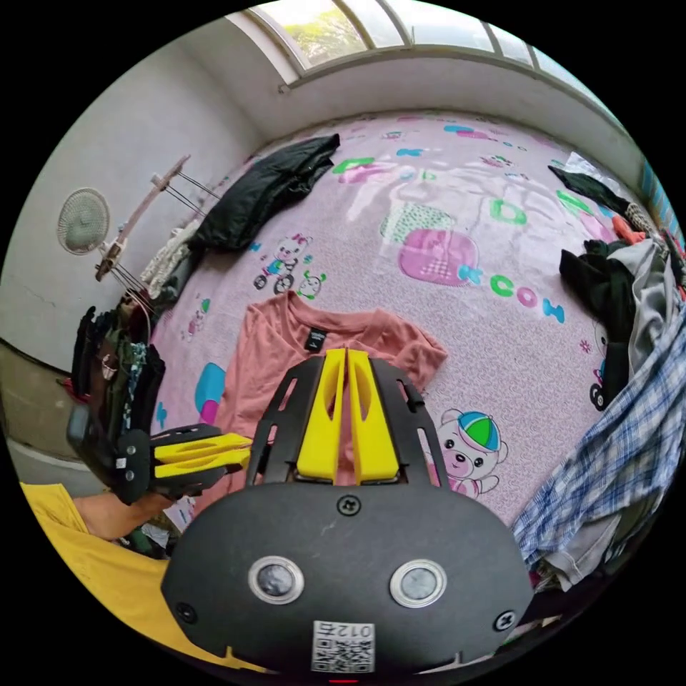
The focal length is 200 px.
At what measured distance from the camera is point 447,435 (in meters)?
0.190

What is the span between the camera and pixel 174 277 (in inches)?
19.62

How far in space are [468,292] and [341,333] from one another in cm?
17.9

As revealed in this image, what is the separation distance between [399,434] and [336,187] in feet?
1.773

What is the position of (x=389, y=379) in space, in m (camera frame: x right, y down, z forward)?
(0.022, 0.014, 0.092)

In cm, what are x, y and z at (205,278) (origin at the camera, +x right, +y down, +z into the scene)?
(-40.3, -20.9, 48.4)

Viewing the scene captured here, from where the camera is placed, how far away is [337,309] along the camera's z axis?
0.923 feet

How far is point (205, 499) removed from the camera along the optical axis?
262 millimetres

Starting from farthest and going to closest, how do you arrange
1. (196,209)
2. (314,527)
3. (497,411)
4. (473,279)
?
(196,209) > (473,279) > (497,411) > (314,527)

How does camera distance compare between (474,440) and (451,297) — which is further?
(451,297)

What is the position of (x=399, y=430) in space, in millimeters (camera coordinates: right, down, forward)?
(21, 30, 70)

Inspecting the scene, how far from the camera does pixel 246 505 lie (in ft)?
0.135

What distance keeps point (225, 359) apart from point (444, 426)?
37.3 centimetres

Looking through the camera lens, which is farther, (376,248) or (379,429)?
(376,248)

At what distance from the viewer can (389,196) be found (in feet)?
1.075

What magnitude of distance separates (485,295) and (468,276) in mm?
35

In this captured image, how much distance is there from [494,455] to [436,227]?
0.334 metres

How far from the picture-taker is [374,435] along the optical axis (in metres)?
0.069

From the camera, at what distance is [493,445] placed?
0.554 ft

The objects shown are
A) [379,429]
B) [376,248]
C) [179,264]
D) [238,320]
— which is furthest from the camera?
[179,264]

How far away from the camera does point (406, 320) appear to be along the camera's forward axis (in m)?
0.247

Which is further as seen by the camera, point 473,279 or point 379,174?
point 379,174
